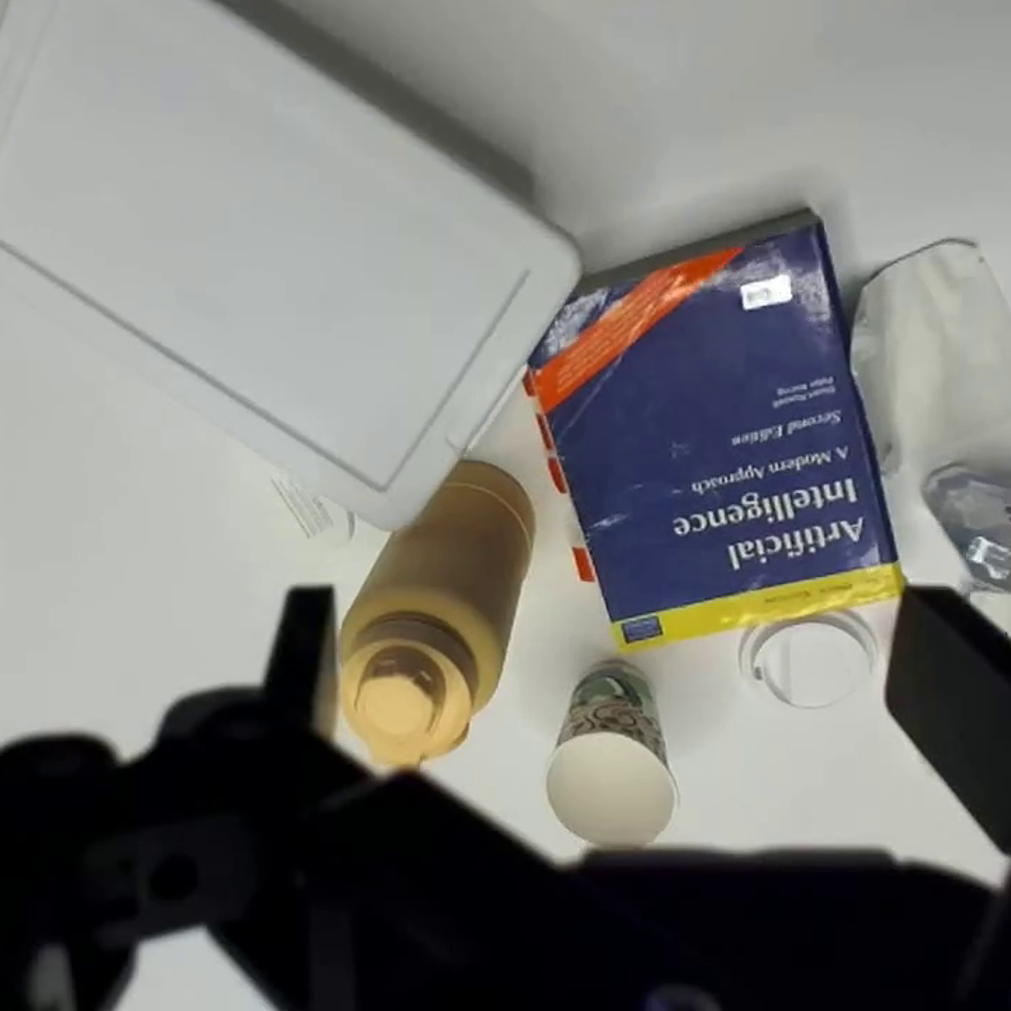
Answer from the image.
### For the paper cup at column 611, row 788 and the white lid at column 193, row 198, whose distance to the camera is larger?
the paper cup

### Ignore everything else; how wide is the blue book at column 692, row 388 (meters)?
approximately 0.181 metres

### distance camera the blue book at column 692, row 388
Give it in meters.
approximately 0.625 metres

